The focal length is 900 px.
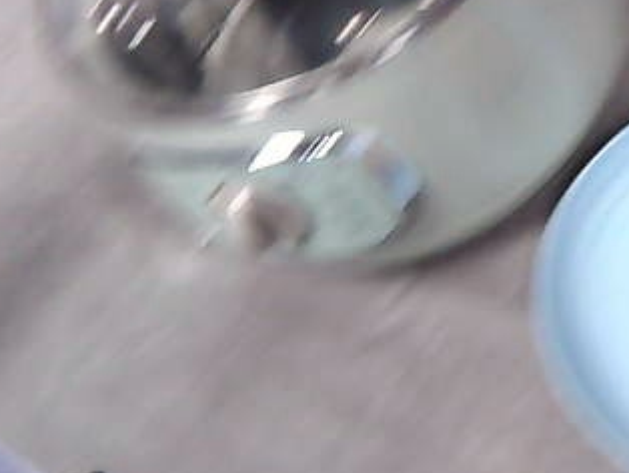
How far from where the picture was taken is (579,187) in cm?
38.6

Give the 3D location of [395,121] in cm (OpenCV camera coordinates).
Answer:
(3.0, -4.3, 34.0)

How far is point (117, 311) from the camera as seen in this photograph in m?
0.51

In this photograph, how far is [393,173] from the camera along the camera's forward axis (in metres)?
0.35

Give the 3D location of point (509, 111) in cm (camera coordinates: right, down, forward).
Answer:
(7.7, -5.0, 35.7)

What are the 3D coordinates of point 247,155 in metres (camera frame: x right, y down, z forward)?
(-0.025, -0.030, 0.353)

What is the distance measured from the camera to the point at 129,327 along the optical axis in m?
0.50

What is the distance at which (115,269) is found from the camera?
1.742 ft

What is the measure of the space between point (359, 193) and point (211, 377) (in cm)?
15.0

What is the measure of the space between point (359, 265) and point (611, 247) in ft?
0.37

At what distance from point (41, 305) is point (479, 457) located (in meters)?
0.29

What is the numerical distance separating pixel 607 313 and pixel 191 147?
0.598 feet

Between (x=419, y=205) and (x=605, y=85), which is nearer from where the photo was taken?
(x=419, y=205)

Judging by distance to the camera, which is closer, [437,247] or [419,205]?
[419,205]

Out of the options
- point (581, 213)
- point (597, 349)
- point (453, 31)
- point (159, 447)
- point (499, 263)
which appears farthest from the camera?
point (159, 447)

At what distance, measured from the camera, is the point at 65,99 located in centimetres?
63.6

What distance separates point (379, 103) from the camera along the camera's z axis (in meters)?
0.33

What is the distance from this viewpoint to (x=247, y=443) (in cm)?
42.8

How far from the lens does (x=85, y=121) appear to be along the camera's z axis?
0.61 m

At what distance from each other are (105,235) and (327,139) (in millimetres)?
245

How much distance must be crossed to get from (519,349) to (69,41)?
238 millimetres

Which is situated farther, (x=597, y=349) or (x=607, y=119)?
(x=607, y=119)

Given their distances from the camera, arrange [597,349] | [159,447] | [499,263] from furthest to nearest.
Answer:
1. [159,447]
2. [499,263]
3. [597,349]
